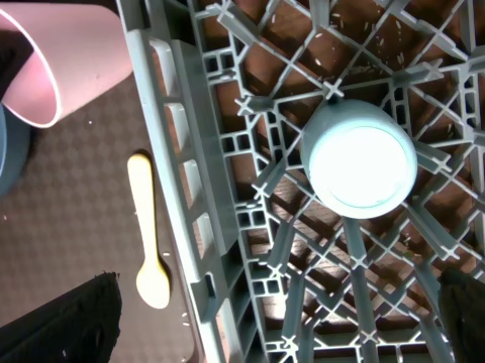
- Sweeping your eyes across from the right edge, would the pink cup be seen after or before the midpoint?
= after
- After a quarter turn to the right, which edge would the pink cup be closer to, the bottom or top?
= top
